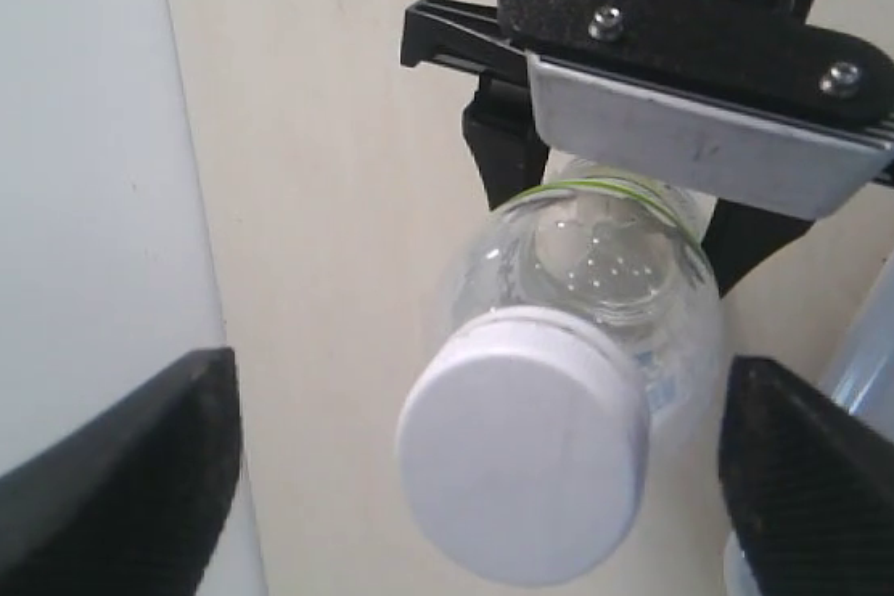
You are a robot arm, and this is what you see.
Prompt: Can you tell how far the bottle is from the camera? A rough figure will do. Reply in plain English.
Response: The depth is 5 inches.

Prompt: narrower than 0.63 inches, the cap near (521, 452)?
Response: no

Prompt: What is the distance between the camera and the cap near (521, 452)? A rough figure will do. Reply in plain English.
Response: Its depth is about 5 inches.

